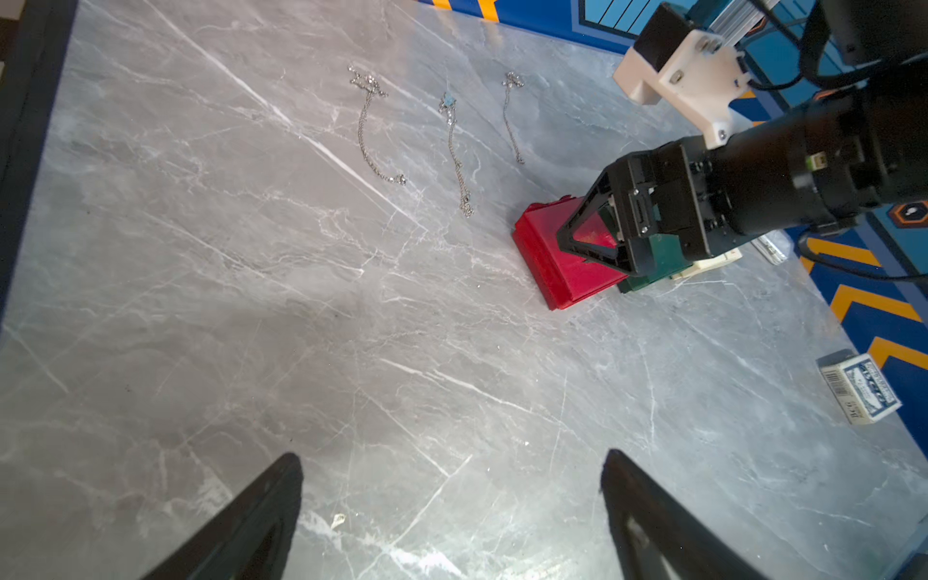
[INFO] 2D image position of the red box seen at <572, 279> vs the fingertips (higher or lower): higher
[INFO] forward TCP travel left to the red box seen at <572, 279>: 18.9 centimetres
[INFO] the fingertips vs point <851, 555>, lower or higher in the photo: higher
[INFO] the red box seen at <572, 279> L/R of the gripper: right
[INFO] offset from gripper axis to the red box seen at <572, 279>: right 10.1 centimetres and down 3.4 centimetres
